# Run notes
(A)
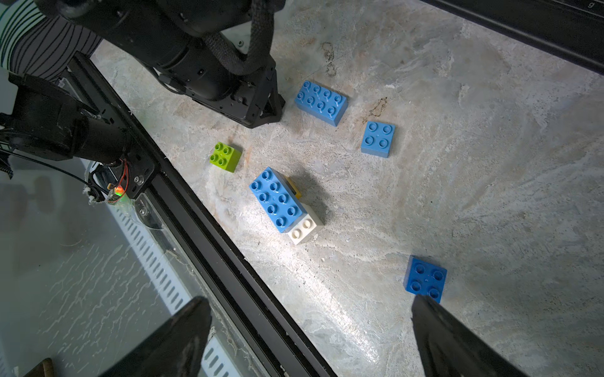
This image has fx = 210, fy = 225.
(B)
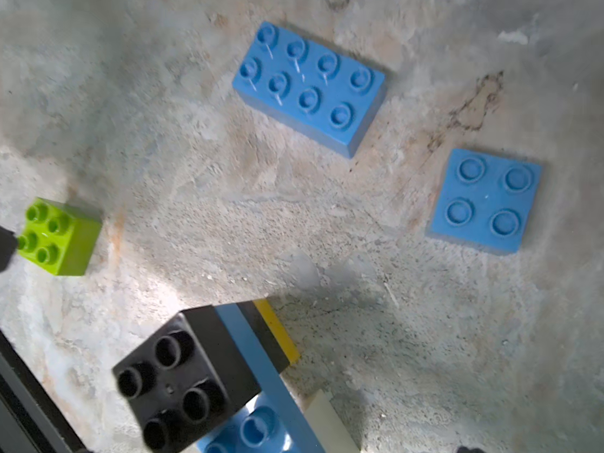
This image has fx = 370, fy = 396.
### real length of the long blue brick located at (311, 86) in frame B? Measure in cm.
6.2 cm end to end.

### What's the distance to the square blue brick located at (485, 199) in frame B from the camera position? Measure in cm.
Close to 13.9 cm.

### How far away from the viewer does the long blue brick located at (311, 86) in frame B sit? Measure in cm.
15.5 cm, roughly.

